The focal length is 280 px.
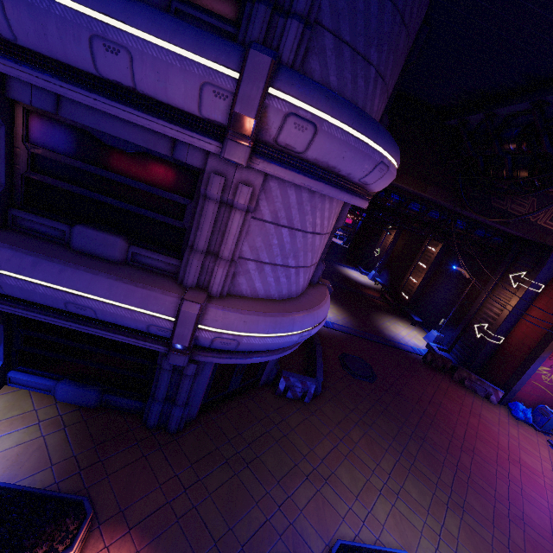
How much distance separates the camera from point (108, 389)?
8.09 m

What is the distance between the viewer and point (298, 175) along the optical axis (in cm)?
545

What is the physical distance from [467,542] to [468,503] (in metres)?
1.56

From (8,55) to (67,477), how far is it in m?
8.43

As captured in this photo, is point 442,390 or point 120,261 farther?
point 442,390

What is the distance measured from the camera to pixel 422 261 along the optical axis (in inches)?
1048

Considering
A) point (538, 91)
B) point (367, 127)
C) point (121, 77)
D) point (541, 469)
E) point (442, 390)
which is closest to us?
point (121, 77)

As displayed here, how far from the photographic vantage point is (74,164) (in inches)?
231

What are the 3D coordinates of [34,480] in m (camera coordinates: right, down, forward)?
(-5.33, 4.51, 6.10)

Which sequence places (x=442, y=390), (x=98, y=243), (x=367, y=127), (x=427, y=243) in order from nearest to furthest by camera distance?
(x=367, y=127)
(x=98, y=243)
(x=442, y=390)
(x=427, y=243)

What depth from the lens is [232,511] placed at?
688 cm

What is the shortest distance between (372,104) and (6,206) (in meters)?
8.37

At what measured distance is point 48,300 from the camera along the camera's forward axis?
571 centimetres

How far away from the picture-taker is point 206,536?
6258mm

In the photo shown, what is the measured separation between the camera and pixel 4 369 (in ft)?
24.6

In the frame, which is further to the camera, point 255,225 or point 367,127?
point 255,225

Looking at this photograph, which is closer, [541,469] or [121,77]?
[121,77]

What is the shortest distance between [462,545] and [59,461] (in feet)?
37.0

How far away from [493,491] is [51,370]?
15.7 m

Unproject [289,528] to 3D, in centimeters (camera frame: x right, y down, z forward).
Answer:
(32, 634, 696)

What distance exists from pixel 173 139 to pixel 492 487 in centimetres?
1569

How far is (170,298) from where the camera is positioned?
19.6 ft

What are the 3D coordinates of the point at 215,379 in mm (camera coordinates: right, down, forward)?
(-1924, 3262, 8734)
